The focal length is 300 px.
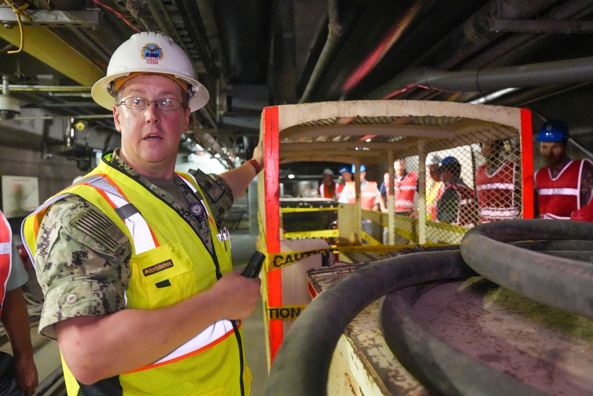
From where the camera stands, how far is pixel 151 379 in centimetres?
117

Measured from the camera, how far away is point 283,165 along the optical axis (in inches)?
397

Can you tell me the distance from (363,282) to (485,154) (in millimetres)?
2797

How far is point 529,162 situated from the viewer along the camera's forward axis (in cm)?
213

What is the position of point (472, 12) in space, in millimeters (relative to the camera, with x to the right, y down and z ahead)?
(1895, -1987, 3266)

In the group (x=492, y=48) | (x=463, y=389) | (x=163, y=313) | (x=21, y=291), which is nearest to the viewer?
(x=463, y=389)

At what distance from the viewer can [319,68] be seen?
12.6ft

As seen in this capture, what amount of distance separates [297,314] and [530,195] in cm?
185

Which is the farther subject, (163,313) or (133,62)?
(133,62)

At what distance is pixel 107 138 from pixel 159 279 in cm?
1001

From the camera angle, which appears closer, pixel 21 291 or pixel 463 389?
pixel 463 389

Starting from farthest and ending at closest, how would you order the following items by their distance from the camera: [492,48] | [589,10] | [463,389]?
[492,48], [589,10], [463,389]

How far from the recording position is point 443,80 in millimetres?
3588

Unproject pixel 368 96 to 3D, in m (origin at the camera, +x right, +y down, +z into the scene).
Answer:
(1.26, -1.78, 5.32)

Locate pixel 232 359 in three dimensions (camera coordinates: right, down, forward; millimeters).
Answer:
(-304, 761, 1435)

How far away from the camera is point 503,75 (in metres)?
3.19

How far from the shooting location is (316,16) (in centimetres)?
418

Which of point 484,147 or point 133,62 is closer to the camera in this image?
point 133,62

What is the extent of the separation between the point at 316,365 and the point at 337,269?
3.37 feet

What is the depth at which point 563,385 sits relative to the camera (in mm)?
603

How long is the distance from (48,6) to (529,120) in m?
3.51

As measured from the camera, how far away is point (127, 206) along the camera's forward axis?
1190 mm

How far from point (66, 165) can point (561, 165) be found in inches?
407
